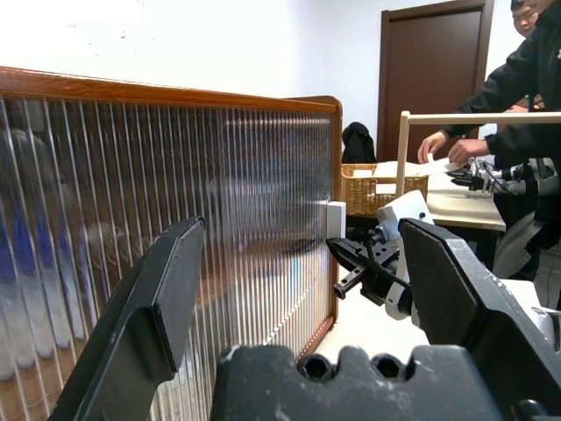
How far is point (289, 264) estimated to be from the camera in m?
0.36

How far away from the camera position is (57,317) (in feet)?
0.52

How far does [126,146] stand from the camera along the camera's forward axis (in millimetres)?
182

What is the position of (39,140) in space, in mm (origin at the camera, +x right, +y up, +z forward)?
(-102, 30, 144)

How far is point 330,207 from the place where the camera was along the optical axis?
0.43m

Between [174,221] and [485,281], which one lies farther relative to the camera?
[174,221]

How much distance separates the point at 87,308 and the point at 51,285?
0.076 ft

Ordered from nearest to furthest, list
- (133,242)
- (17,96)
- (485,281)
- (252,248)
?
(485,281)
(17,96)
(133,242)
(252,248)

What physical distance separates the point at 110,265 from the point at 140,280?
4.83 inches

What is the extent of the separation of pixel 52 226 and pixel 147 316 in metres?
0.11

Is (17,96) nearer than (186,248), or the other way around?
(186,248)

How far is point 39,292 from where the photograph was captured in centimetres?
15.1

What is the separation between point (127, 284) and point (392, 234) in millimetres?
324

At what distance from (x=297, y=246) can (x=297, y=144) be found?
0.11 m

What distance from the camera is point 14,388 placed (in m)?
0.14

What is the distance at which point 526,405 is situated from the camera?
0.06 metres

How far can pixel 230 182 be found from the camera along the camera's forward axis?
0.27 meters

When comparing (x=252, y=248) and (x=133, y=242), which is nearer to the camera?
(x=133, y=242)

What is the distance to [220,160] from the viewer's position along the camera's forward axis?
0.824 ft

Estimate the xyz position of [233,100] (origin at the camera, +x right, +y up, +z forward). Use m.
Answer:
(-0.034, 0.079, 0.247)

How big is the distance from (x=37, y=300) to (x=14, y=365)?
1.08 inches

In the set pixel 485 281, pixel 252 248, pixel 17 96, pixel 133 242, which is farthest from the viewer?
pixel 252 248

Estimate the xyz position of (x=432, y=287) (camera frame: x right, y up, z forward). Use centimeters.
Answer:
(3.9, -2.0, 9.0)
